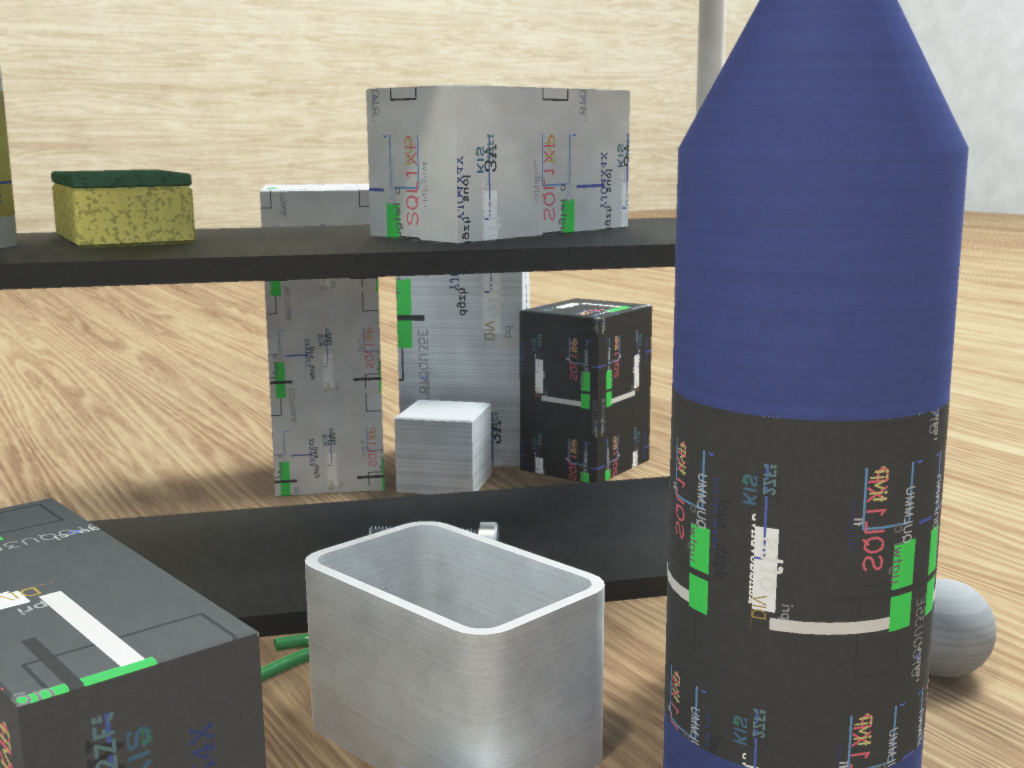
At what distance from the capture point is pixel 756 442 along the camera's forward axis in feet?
1.139

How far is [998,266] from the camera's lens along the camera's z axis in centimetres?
205.2

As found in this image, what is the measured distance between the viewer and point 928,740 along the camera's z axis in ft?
1.517

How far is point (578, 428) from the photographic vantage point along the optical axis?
798mm

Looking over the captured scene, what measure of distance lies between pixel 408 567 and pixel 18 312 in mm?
1266

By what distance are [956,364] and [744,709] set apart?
0.928 meters

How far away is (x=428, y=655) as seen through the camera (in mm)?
410

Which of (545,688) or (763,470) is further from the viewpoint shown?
(545,688)

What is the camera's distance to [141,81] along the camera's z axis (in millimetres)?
2749

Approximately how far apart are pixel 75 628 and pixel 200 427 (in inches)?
25.31

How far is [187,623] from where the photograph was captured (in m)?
0.336

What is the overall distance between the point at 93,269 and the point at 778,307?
31.3 cm

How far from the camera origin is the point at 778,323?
0.337m

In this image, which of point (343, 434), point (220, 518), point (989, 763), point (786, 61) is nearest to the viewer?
point (786, 61)

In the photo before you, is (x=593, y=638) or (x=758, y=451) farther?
(x=593, y=638)

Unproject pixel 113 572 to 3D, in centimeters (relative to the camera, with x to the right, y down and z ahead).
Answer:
(-12.9, 6.1, 37.5)

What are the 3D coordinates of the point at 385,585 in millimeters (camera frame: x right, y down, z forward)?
(-54, 86, 496)
